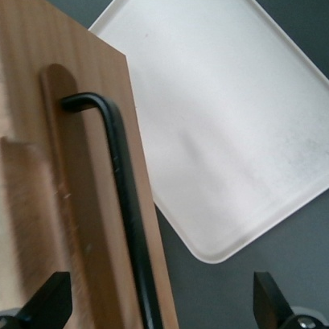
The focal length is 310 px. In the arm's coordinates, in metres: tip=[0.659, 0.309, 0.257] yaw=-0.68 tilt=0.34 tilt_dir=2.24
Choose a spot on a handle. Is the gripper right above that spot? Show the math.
Handle: at (128, 211)
Going straight down, the gripper lands at: (159, 277)
Gap right in the image ≈ -0.015 m
Gap up in the image ≈ 0.033 m
Image right, in the arm's axes = (cos(yaw), sin(yaw)) = (cos(-0.68), sin(-0.68)) = (0.778, -0.629)
Image up, in the arm's axes = (-sin(yaw), cos(yaw)) = (0.629, 0.778)
Move = gap right × image right + gap up × image up = -0.015 × (0.778, -0.629) + 0.033 × (0.629, 0.778) = (0.009, 0.035) m
New position = tip + move = (0.659, 0.309) + (0.009, 0.035) = (0.668, 0.344) m
Distance to move = √(0.009² + 0.035²) = 0.036 m
Lined up (within 0.02 m)? 0.036 ≥ 0.02, so no
